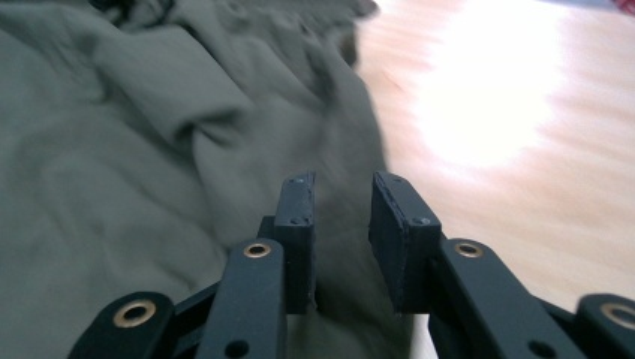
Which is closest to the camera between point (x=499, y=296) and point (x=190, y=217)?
Should be point (x=499, y=296).
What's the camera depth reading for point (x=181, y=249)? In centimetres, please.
17.8 cm.
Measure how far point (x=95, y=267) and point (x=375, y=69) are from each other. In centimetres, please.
23.1 cm or so.
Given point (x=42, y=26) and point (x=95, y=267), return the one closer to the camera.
It's point (x=95, y=267).
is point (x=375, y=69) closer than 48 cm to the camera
Yes
